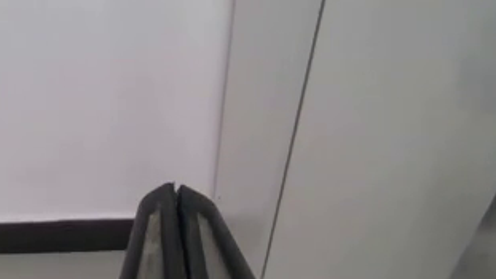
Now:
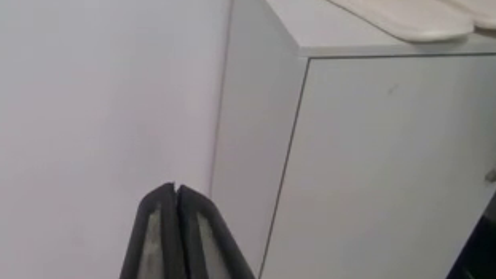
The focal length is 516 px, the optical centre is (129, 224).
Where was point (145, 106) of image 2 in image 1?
out of view
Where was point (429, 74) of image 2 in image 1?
out of view
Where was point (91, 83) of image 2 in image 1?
out of view
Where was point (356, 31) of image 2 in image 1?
out of view
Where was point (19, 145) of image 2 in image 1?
out of view
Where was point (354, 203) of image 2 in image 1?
out of view
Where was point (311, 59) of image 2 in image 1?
out of view
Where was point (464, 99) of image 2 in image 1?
out of view
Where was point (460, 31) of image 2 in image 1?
out of view
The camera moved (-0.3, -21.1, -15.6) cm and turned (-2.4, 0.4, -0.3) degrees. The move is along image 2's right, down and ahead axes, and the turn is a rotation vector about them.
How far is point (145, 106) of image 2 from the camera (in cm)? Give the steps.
Match in image 1: out of view, so can't triangulate
Estimated depth ~ 71.0 cm
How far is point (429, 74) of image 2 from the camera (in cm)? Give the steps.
Match in image 1: out of view, so can't triangulate
Estimated depth ~ 42.4 cm
